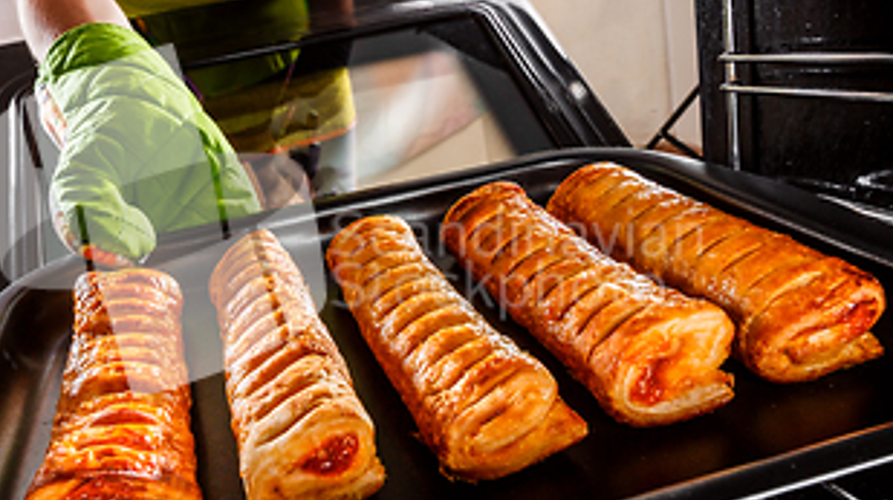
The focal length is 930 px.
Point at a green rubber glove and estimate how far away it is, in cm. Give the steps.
Location: (131, 145)
Edges: (67, 33), (177, 226)
Size in pixels = √((177 - 67)² + (226 - 33)²) = 222 px
Actual size ≈ 21.3 cm
Depth = focal length × actual size / size in pixels = 930 × 21.3 / 222 = 89.2 cm
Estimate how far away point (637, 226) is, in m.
0.77
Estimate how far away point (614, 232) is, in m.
0.79
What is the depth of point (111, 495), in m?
0.56
